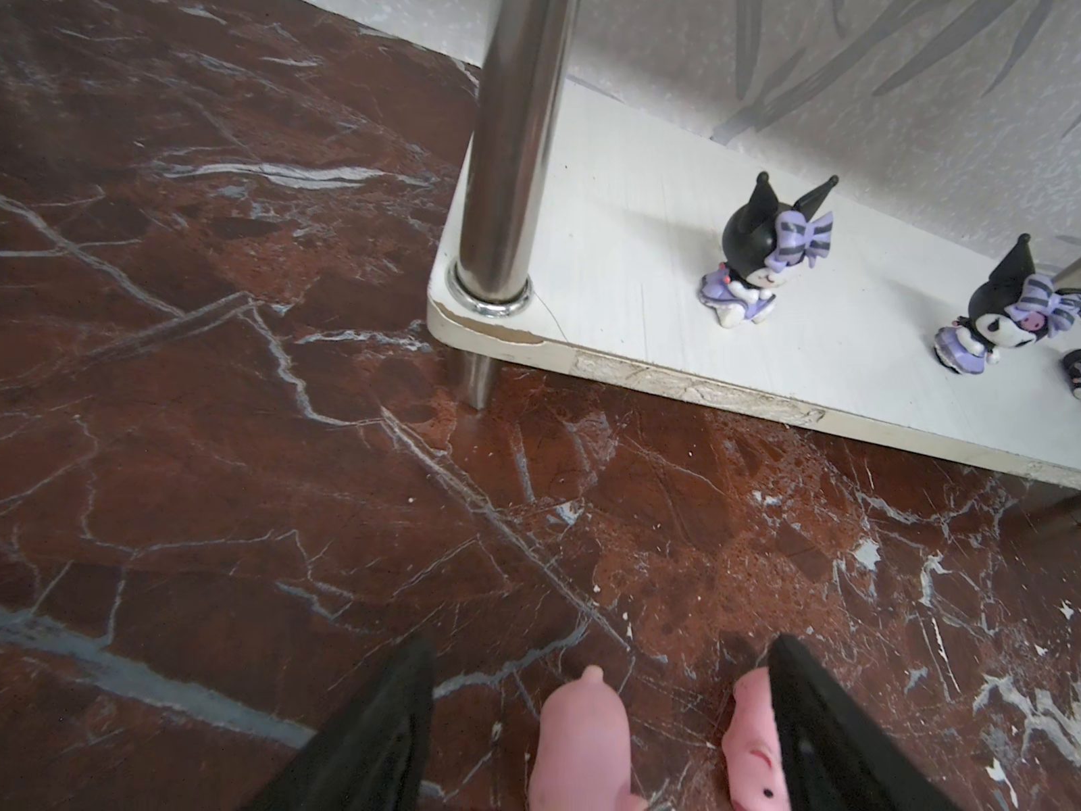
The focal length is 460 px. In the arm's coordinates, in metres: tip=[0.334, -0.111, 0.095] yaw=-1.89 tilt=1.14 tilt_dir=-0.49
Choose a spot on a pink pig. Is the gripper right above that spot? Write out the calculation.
Pink pig: pixel (584, 741)
Going straight down, the gripper lands at: (515, 710)
Offset right in the picture: about 0.017 m
Offset up in the picture: about -0.009 m
Picture right, in the arm's axes = (cos(yaw), sin(yaw)) = (cos(-1.89), sin(-1.89)) = (-0.314, -0.949)
Picture up, in the arm's axes = (-sin(yaw), cos(yaw)) = (0.949, -0.314)
Move = offset right * picture right + offset up * picture up = 0.017 * (-0.314, -0.949) + (-0.009) * (0.949, -0.314) = (-0.014, -0.013) m
Goal = tip + move = (0.334, -0.111) + (-0.014, -0.013) = (0.320, -0.124) m
Distance to move = sqrt((-0.014)^2 + (-0.013)^2) = 0.019 m
Lined up (within 0.02 m)? 0.019 < 0.02, so yes
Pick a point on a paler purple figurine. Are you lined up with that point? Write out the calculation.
Paler purple figurine: pixel (773, 240)
Going straight down, the gripper lands at: (515, 710)
Offset right in the picture: about 0.059 m
Offset up in the picture: about 0.132 m
Picture right, in the arm's axes = (cos(yaw), sin(yaw)) = (cos(-1.89), sin(-1.89)) = (-0.314, -0.949)
Picture up, in the arm's axes = (-sin(yaw), cos(yaw)) = (0.949, -0.314)
Move = offset right * picture right + offset up * picture up = 0.059 * (-0.314, -0.949) + 0.132 * (0.949, -0.314) = (0.107, -0.097) m
Goal = tip + move = (0.334, -0.111) + (0.107, -0.097) = (0.441, -0.208) m
Distance to move = sqrt(0.107^2 + (-0.097)^2) = 0.144 m
Lined up (within 0.02 m)? 0.144 >= 0.02, so no
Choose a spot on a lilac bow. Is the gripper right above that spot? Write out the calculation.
Lilac bow: pixel (1039, 299)
Going straight down, the gripper lands at: (515, 710)
Offset right in the picture: about 0.203 m
Offset up in the picture: about 0.146 m
Picture right, in the arm's axes = (cos(yaw), sin(yaw)) = (cos(-1.89), sin(-1.89)) = (-0.314, -0.949)
Picture up, in the arm's axes = (-sin(yaw), cos(yaw)) = (0.949, -0.314)
Move = offset right * picture right + offset up * picture up = 0.203 * (-0.314, -0.949) + 0.146 * (0.949, -0.314) = (0.075, -0.238) m
Goal = tip + move = (0.334, -0.111) + (0.075, -0.238) = (0.409, -0.349) m
Distance to move = sqrt(0.075^2 + (-0.238)^2) = 0.250 m
Lined up (within 0.02 m)? 0.250 >= 0.02, so no
